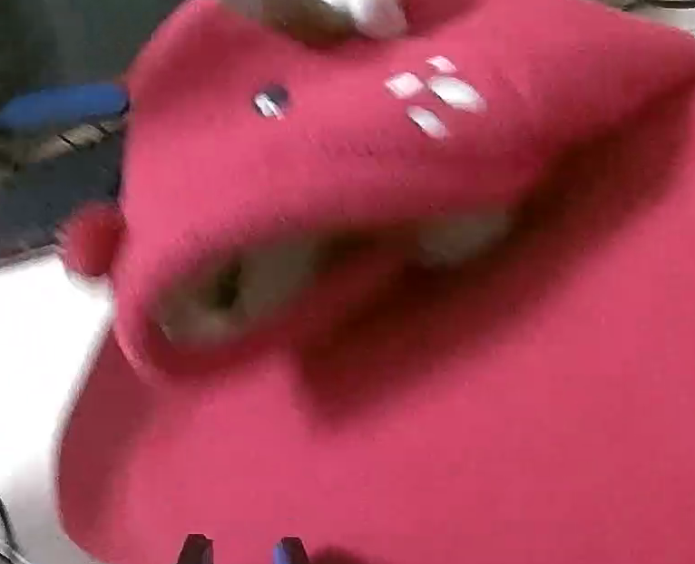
When the spot at 39,361 and the spot at 103,53 are compared by camera distance, the farther is the spot at 103,53.
The segment joining the spot at 5,308 and the spot at 14,517 has a length of 30 centimeters.
The estimated depth of the spot at 5,308 from the camera is 53 centimeters.
